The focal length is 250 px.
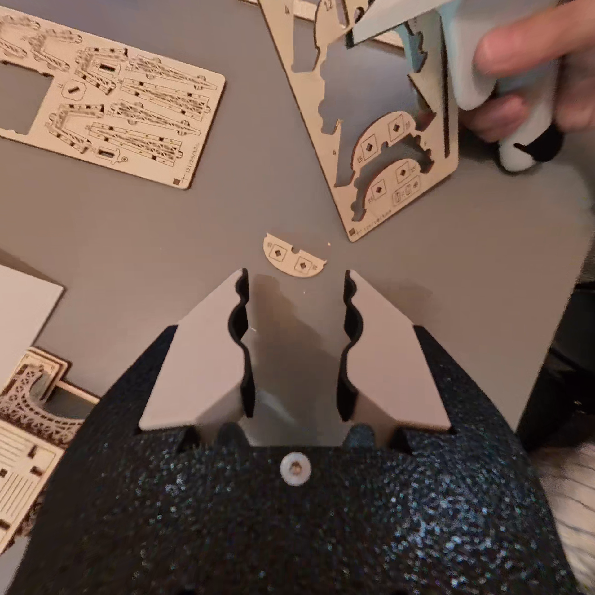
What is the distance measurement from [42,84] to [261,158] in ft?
0.513

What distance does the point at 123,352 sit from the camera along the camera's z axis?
6.15 inches

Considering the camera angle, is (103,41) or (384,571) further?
(103,41)

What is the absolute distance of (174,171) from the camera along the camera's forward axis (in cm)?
16.9

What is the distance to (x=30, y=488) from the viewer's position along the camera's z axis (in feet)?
0.366

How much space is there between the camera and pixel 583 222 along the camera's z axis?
188 millimetres

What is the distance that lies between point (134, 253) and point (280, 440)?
0.502 ft

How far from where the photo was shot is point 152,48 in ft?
0.594

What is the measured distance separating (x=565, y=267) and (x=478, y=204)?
79mm

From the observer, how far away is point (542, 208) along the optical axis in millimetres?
187

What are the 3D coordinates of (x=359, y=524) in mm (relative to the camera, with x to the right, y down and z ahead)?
(11, 39, 43)

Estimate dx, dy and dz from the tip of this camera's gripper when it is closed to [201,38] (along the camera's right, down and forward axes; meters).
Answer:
(-0.071, -0.177, 0.032)

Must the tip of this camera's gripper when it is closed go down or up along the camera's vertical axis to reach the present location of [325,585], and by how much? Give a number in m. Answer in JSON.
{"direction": "down", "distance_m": 0.057}

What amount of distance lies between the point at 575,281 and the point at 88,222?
1.122ft

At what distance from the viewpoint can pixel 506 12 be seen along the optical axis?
11.1 centimetres

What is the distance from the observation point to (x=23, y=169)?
16.4 cm

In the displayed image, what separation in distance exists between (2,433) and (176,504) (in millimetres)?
134

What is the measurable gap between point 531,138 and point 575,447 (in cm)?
22.9

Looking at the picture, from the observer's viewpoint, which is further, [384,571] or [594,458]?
[594,458]

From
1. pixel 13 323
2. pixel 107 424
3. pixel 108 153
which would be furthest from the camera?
pixel 108 153

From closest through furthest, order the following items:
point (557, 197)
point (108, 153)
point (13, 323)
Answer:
1. point (13, 323)
2. point (108, 153)
3. point (557, 197)

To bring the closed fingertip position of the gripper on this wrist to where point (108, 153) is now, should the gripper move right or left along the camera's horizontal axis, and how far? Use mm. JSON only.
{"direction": "left", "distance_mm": 127}

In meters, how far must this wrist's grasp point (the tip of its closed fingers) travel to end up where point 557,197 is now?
0.210

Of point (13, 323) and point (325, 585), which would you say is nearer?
point (325, 585)

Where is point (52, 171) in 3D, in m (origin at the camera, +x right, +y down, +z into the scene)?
(-0.162, -0.084, 0.166)

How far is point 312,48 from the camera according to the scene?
0.190 meters

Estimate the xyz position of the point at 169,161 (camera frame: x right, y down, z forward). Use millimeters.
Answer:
(-87, -93, 170)
